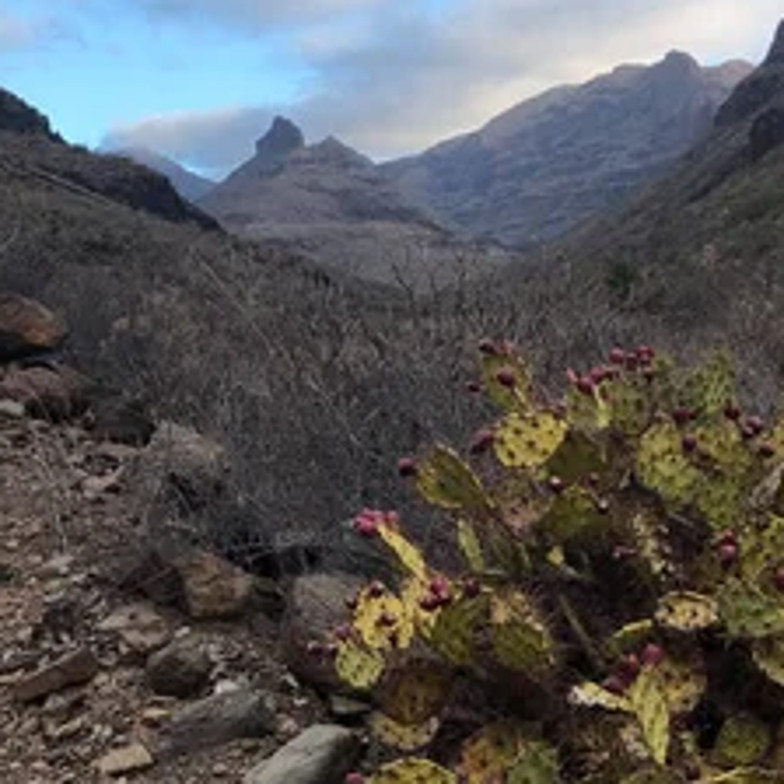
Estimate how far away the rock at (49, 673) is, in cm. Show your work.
Endpoints: (10, 694), (98, 659)
Actual size ~ 30.2 cm
Apparent size = sqrt((98 - 10)**2 + (694 - 659)**2) = 95 px
Focal length ~ 1440 px
Distance = focal length * actual size / apparent size = 1440 * 30.2 / 95 = 457.8 cm
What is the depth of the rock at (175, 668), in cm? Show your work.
Endpoints: (144, 668), (215, 668)
Actual size ~ 22.0 cm
Apparent size = 215 - 144 = 71 px
Distance = focal length * actual size / apparent size = 1440 * 22.0 / 71 = 446.2 cm
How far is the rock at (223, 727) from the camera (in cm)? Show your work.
Endpoints: (159, 739), (274, 711)
Actual size ~ 34.1 cm
Apparent size = sqrt((274 - 159)**2 + (739 - 711)**2) = 118 px
Distance = focal length * actual size / apparent size = 1440 * 34.1 / 118 = 416.1 cm
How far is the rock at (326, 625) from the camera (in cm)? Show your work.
Endpoints: (332, 572), (314, 689)
Actual size ~ 35.4 cm
Apparent size = sqrt((332 - 314)**2 + (689 - 572)**2) = 118 px
Distance = focal length * actual size / apparent size = 1440 * 35.4 / 118 = 432.0 cm
